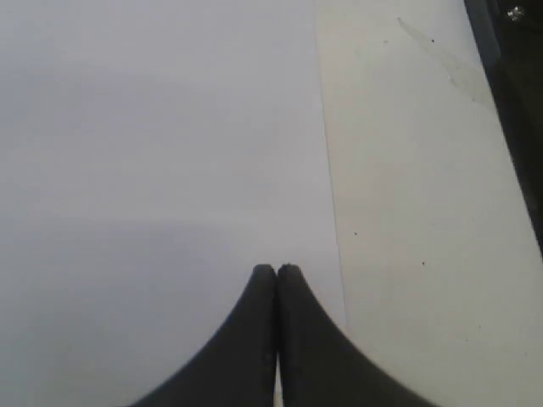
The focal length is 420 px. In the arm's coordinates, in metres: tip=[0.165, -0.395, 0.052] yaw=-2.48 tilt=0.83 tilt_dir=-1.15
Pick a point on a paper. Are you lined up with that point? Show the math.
Paper: at (153, 153)
Spot straight below the gripper: (255, 310)
Gap right in the picture ≈ -0.040 m
Gap up in the picture ≈ 0.056 m
Picture right, in the arm's axes = (cos(yaw), sin(yaw)) = (cos(-2.48), sin(-2.48)) = (-0.789, -0.614)
Picture up, in the arm's axes = (-sin(yaw), cos(yaw)) = (0.614, -0.789)
Move = gap right × picture right + gap up × picture up = -0.040 × (-0.789, -0.614) + 0.056 × (0.614, -0.789) = (0.066, -0.020) m
Target = tip + move = (0.165, -0.395) + (0.066, -0.020) = (0.231, -0.415) m
Distance to move = √(0.066² + (-0.020)²) = 0.069 m
Lined up (within 0.02 m)? 0.069 ≥ 0.02, so no
